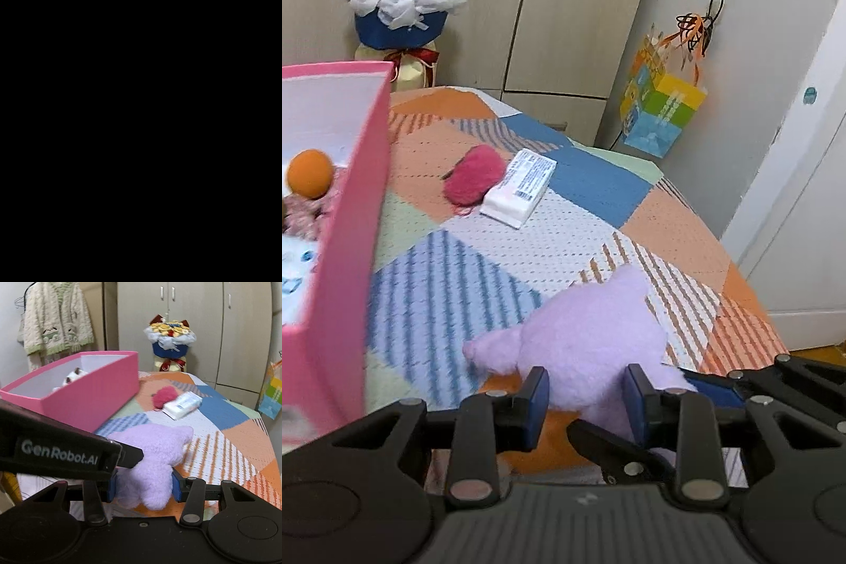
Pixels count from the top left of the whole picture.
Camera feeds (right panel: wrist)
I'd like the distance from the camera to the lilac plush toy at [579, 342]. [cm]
16.9cm

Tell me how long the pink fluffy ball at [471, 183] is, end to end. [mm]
62mm

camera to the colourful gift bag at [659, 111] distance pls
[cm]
76.6cm

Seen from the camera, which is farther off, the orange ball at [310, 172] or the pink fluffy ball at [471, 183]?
The pink fluffy ball

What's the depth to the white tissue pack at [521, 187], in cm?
34.8cm

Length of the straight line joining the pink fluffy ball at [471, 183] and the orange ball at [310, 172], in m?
0.140m

